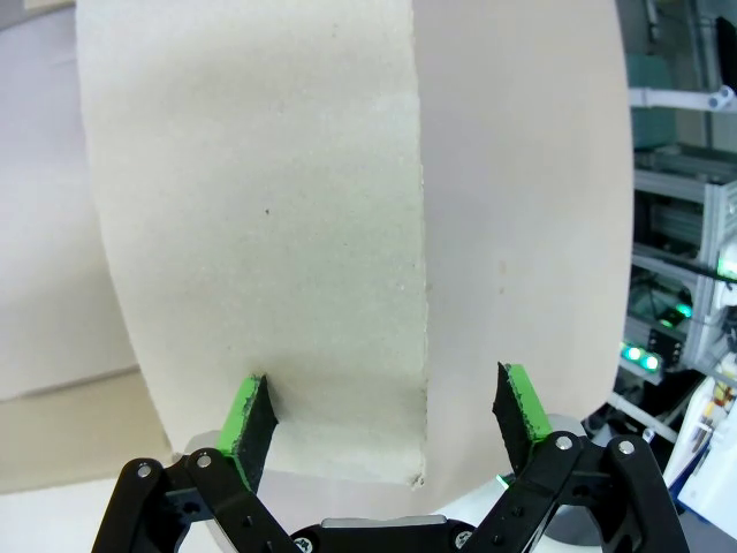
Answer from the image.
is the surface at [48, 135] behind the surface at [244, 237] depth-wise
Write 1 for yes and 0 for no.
1

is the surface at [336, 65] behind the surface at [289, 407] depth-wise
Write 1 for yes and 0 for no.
0

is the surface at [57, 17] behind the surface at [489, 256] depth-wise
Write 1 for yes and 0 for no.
0

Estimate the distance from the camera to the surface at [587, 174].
36.6 centimeters

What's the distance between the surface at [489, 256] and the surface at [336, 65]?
26.9 centimeters

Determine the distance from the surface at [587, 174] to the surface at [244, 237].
36.4 centimeters

